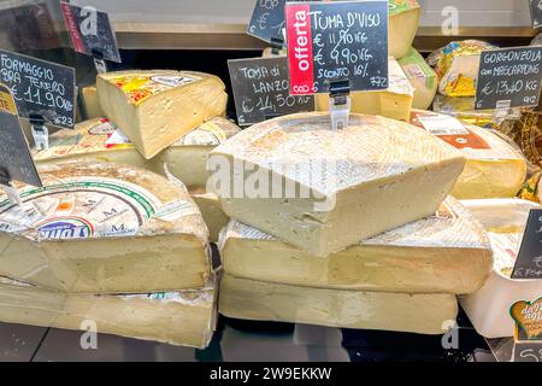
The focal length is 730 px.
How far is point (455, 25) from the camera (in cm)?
111.7
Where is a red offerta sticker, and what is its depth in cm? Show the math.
Location: (300, 48)
Endpoints: (296, 4), (302, 94)
Apparent span = sqrt((302 - 296)^2 + (94 - 4)^2) = 90 px
Actual span: about 9.9 cm
Depth = focal length * actual span / apparent span = 730 * 9.9 / 90 = 80.3 cm
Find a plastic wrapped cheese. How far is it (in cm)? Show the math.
Location: (124, 151)
Endpoints: (33, 151), (237, 132)
Apparent span = sqrt((237 - 33)^2 + (151 - 132)^2) = 205 px
Actual span: about 27.8 cm
Depth = focal length * actual span / apparent span = 730 * 27.8 / 205 = 99.0 cm
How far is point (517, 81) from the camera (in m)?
0.96
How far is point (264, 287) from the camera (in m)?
0.83
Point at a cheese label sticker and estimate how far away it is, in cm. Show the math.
Location: (149, 85)
Endpoints: (110, 81), (200, 79)
Apparent span = sqrt((200 - 110)^2 + (81 - 79)^2) = 90 px
Actual span: about 12.3 cm
Depth = focal length * actual span / apparent span = 730 * 12.3 / 90 = 99.8 cm
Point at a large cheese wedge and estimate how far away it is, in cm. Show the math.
Location: (373, 257)
Endpoints: (222, 259), (489, 255)
Apparent span = sqrt((489 - 222)^2 + (259 - 255)^2) = 267 px
Actual span: about 29.5 cm
Depth = focal length * actual span / apparent span = 730 * 29.5 / 267 = 80.7 cm
